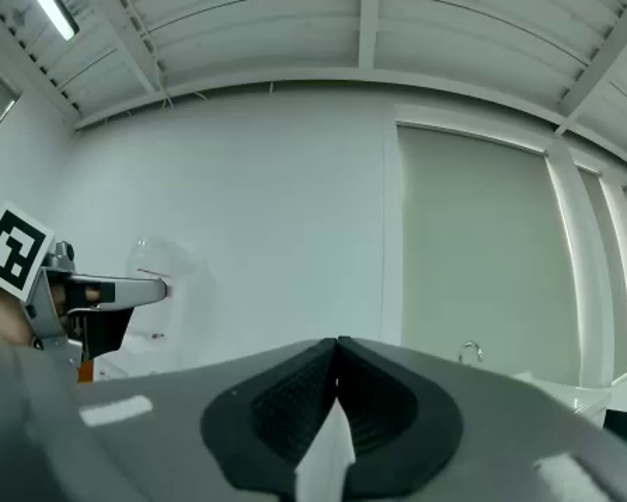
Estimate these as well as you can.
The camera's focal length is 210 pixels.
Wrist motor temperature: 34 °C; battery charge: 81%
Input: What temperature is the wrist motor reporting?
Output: 34 °C
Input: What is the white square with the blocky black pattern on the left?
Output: A printed visual marker tag
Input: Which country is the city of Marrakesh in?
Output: Morocco
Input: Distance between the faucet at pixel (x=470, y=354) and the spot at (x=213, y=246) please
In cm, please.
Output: 153.0 centimetres
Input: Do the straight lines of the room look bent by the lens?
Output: Yes, strongly curved.
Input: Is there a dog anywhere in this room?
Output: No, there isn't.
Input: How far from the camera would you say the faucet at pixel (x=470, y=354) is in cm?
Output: 96.8 centimetres
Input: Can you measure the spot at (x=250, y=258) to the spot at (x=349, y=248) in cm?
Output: 48.5 centimetres
